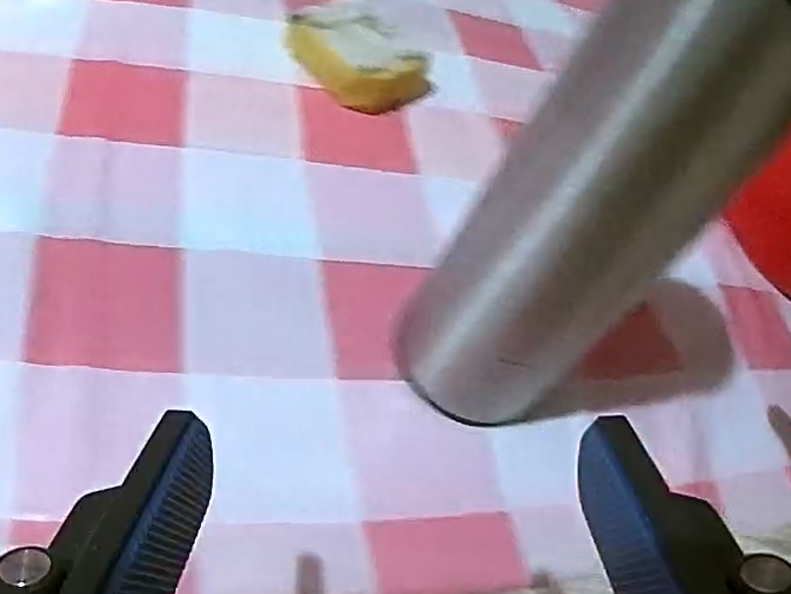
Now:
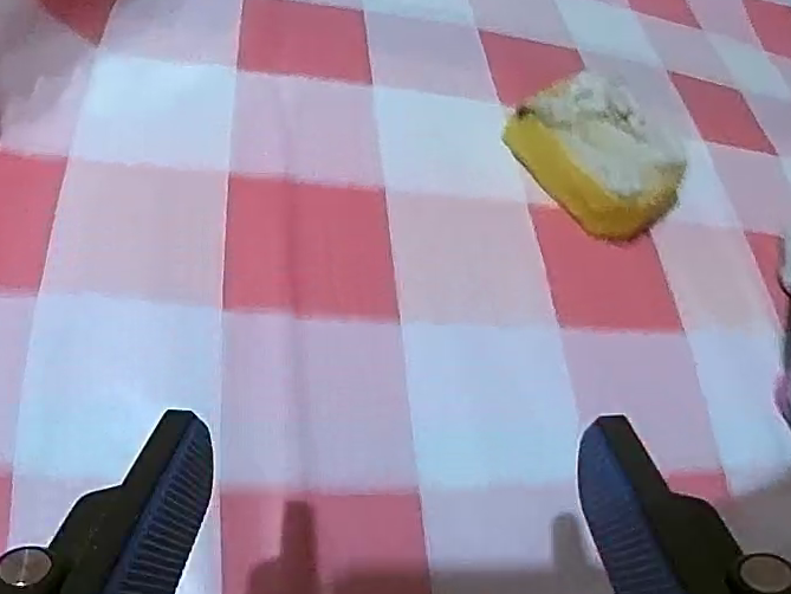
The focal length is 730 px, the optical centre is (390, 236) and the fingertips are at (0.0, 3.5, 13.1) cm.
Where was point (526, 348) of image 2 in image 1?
[277, 171]
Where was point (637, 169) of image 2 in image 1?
[379, 55]
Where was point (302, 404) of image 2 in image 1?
[104, 192]
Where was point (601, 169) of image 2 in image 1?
[350, 53]
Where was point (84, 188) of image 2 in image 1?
out of view
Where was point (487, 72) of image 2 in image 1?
[282, 2]
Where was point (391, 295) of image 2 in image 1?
[180, 133]
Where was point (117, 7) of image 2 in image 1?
out of view
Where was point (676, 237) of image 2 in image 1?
[425, 115]
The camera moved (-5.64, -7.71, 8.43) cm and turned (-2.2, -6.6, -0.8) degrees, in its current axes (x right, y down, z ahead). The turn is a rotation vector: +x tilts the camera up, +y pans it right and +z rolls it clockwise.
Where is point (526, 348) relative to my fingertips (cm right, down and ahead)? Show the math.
Match in image 1: (277, 171)
Lens distortion: small
Corrected for the turn = (277, 171) rotated by (2.2, 6.6, 0.8) degrees = (363, 143)
Shift in y = 143 − 348 = -205 px
Pixels from centre = 143 − 236 = -93 px
Depth = (focal length × move down − pixels from centre × move ahead) ÷ shift = (730 × (-7.71) − (-93) × 8.43) ÷ (-205) = (-5628.3 − (-783.99)) ÷ (-205) = -4844.31 ÷ (-205) = 23.6 cm
Right of the camera = (x − centre x) × depth ÷ focal length = (526 − 390) × 23.6 ÷ 730 = 4.4 cm
Down from the camera = (y − centre y) × depth ÷ focal length = (348 − 236) × 23.6 ÷ 730 = 3.6 cm
From the fingertips = (right, down, depth) − fingertips = (4.4, 3.6, 23.6) − (0.0, 3.5, 13.1) = (4.4, 0.1, 10.5) cm
Is that point where the fingertips would close? no
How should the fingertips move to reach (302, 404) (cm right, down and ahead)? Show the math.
Match in image 1: (104, 192)
Lens distortion: noticeable, but triangulation still works here
Corrected for the turn = (104, 192) rotated by (2.2, 6.6, 0.8) degrees = (197, 163)
Shift in y = 163 − 404 = -241 px
Pixels from centre = 163 − 236 = -73 px
Depth = (focal length × move down − pixels from centre × move ahead) ÷ shift = (730 × (-7.71) − (-73) × 8.43) ÷ (-241) = (-5628.3 − (-615.39)) ÷ (-241) = -5012.91 ÷ (-241) = 20.8 cm
Right of the camera = (x − centre x) × depth ÷ focal length = (302 − 390) × 20.8 ÷ 730 = -2.5 cm
Down from the camera = (y − centre y) × depth ÷ focal length = (404 − 236) × 20.8 ÷ 730 = 4.8 cm
From the fingertips = (right, down, depth) − fingertips = (-2.5, 4.8, 20.8) − (0.0, 3.5, 13.1) = (-2.5, 1.3, 7.7) cm
Is that point where the fingertips would close? no
